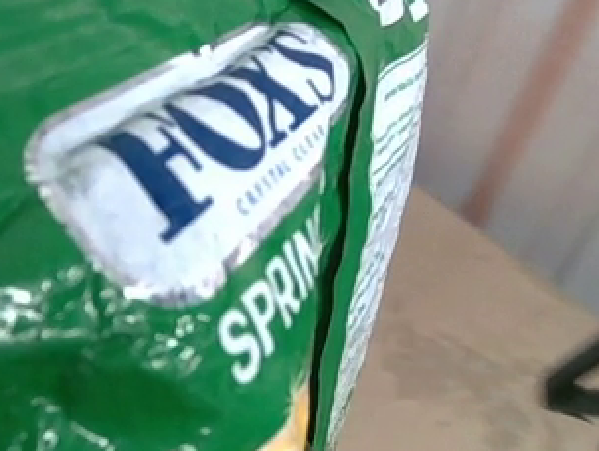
Not the pixel distance, the real one: how far is pixel (265, 422) from pixel (342, 135)? I need it in centimeters. approx. 3.6cm
Not the pixel distance, the real one: how far is pixel (538, 8) from pixel (281, 147)? I need it in centimeters. approx. 77.3cm
Not the pixel distance, the real one: how far is pixel (281, 182) from pixel (526, 248)? I need it in centimeters. approx. 86.5cm
Guess how far pixel (281, 147) is from the lens. I need it in centimeters. approx. 6.9cm
does pixel (281, 182) sit further than 3.6cm away from the lens
Return a boolean. true
quick check: pixel (265, 422) or pixel (538, 8) closer to cam? pixel (265, 422)
Identify the one closer to the camera: pixel (342, 135) or pixel (526, 248). pixel (342, 135)
